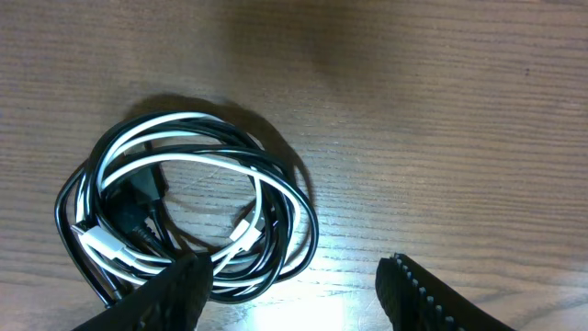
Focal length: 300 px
The real-world distance between the surface at x=325, y=266 and the surface at x=123, y=148 is approximately 13.3 centimetres.
The real-world distance between the surface at x=157, y=268 and the surface at x=316, y=154 is approximately 10.5 centimetres.
The real-world distance between the surface at x=11, y=233 and the surface at x=408, y=117 is approximately 23.8 centimetres.
